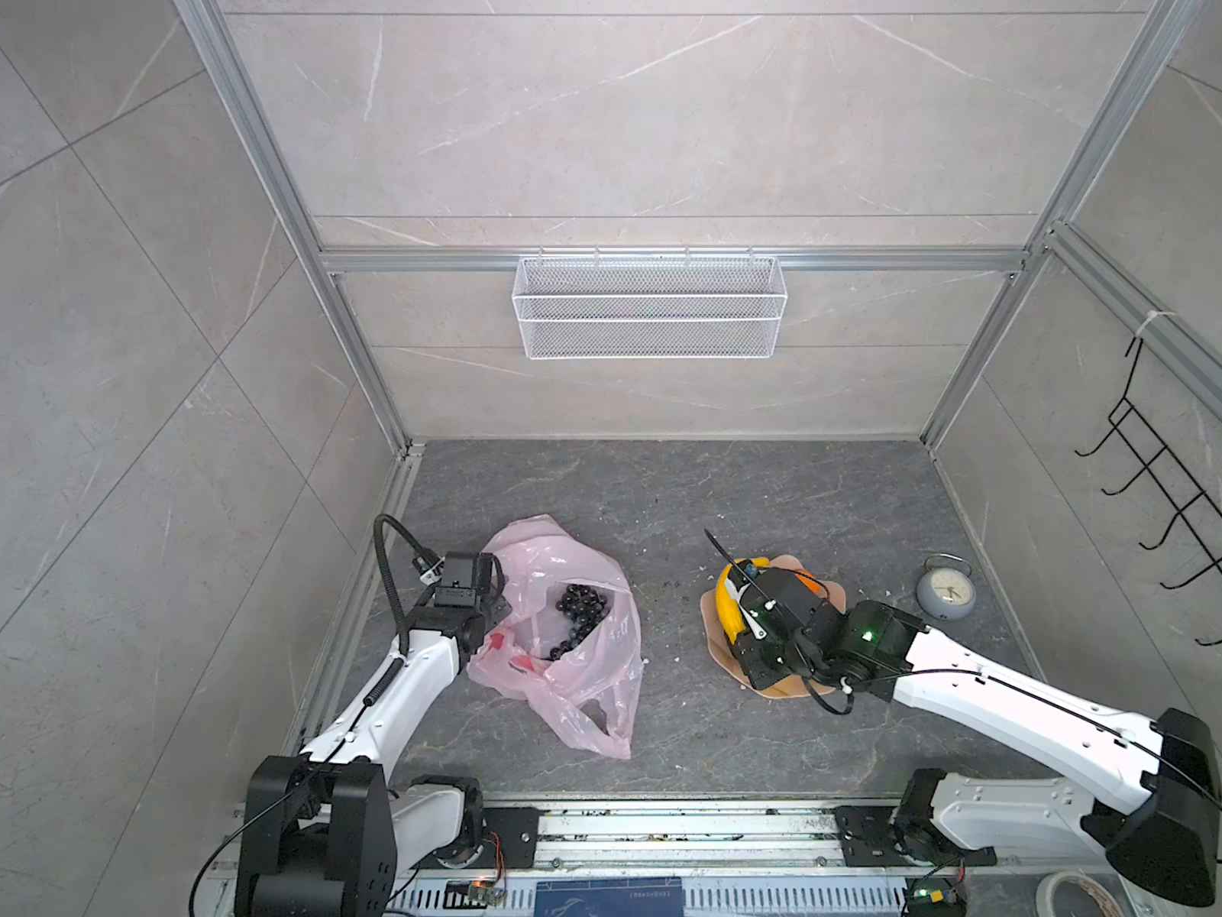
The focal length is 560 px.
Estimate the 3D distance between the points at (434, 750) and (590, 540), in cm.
42.9
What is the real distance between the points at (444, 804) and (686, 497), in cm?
68.6
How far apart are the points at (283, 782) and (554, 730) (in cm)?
40.3
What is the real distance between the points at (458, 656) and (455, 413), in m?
0.730
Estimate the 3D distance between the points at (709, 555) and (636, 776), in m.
0.400
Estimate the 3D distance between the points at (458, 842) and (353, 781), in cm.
29.1
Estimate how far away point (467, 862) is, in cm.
72.3
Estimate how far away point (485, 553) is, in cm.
71.0
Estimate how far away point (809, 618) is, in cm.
56.8
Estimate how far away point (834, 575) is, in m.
1.020
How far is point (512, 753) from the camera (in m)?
0.823
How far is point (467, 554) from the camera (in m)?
0.684
